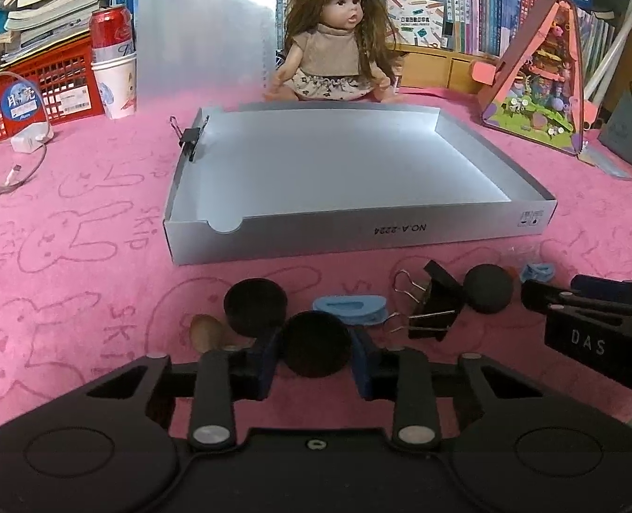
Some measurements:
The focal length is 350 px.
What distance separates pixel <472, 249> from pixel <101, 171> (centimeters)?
36.2 centimeters
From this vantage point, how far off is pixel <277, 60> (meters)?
0.477 meters
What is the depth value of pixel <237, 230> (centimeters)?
20.2 centimeters
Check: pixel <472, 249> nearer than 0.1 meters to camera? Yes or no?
no
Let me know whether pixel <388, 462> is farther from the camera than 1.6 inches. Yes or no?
yes
